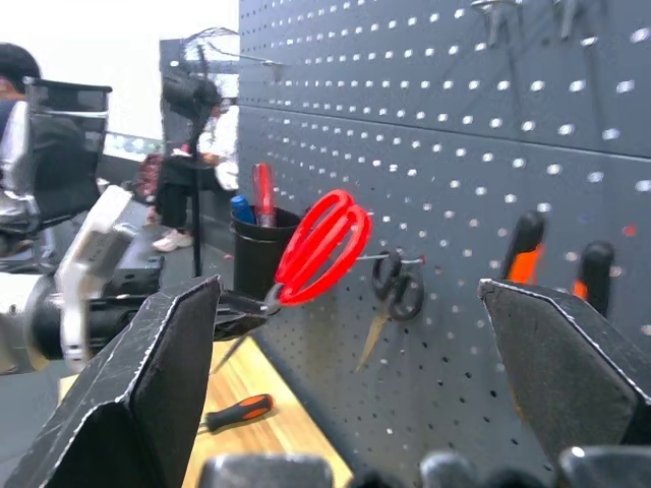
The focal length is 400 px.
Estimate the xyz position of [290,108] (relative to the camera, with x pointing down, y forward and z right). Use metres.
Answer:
(-0.170, 0.506, -0.039)

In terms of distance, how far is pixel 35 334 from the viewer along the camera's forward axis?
0.822ft

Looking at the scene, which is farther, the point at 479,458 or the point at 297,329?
the point at 297,329

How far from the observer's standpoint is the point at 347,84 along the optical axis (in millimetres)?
396

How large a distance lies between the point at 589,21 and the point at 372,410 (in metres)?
0.372

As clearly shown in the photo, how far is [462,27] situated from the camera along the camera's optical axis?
27.8cm

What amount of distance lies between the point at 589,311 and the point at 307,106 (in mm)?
433

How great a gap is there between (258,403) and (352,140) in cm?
35.9

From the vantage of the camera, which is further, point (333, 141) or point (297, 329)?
point (297, 329)

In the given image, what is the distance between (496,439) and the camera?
289 millimetres

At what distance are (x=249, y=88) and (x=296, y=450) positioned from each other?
0.509 meters

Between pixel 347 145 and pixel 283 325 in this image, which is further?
pixel 283 325

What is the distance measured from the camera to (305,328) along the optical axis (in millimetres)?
543

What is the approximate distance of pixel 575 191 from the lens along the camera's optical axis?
226mm

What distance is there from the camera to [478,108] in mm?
272

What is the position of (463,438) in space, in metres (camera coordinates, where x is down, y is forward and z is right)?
(0.156, 0.317, 0.113)

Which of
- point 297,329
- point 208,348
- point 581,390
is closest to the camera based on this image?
point 581,390

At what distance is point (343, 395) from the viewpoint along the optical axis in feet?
1.553

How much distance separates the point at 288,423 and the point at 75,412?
51.8cm

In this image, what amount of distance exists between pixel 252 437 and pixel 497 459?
31.4 cm

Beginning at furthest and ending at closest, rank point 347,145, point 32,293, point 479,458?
point 347,145 > point 479,458 > point 32,293

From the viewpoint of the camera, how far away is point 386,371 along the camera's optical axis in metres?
0.393

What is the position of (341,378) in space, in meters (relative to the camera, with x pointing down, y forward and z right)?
(0.161, 0.474, 0.023)
